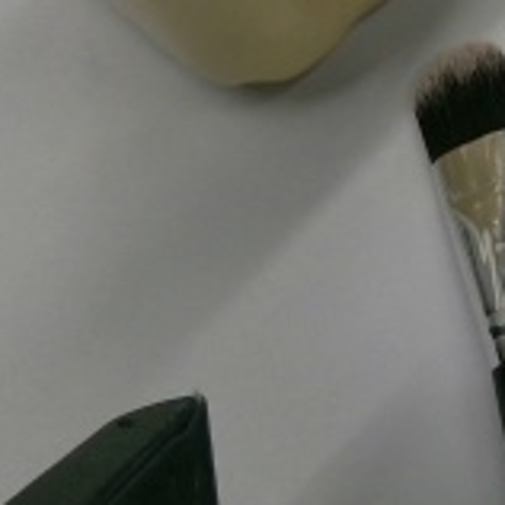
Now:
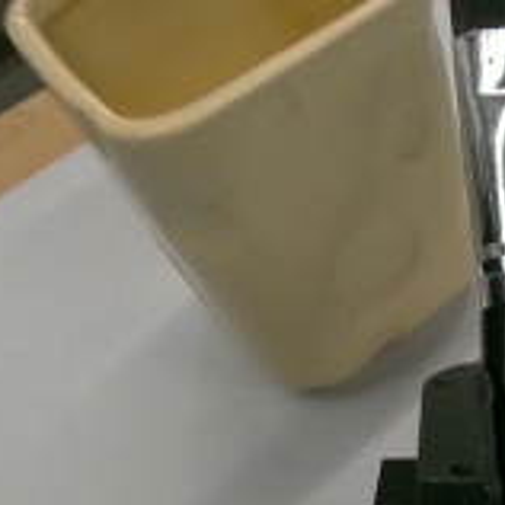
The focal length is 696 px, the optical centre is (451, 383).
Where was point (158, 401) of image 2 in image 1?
[28, 128]
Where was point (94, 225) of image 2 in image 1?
out of view
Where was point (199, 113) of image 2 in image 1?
out of view
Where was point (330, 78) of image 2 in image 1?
out of view
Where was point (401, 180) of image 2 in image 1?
out of view
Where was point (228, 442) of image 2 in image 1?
[145, 180]
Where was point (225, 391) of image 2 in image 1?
[128, 105]
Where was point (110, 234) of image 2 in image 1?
out of view
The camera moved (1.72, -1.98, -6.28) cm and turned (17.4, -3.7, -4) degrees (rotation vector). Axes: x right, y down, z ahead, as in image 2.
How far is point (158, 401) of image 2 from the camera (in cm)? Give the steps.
Match in image 1: (28, 128)
Lens distortion: too large to triangulate
Depth ≈ 23.5 cm
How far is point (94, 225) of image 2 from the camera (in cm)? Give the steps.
Match in image 1: out of view, so can't triangulate
Depth ≈ 28.3 cm
